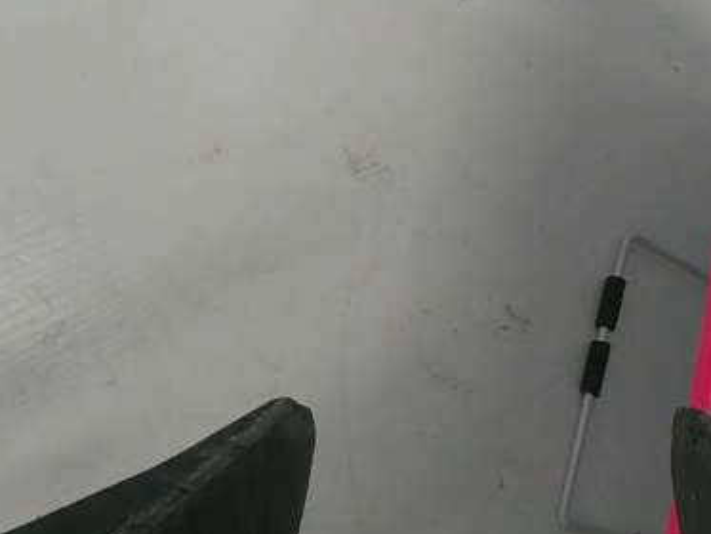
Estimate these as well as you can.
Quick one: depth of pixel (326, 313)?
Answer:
About 33.9 cm
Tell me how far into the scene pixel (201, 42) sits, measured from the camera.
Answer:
About 33.6 cm
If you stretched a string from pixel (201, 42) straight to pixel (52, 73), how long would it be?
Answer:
About 5.4 cm
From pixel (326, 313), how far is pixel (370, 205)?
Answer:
About 5.1 cm
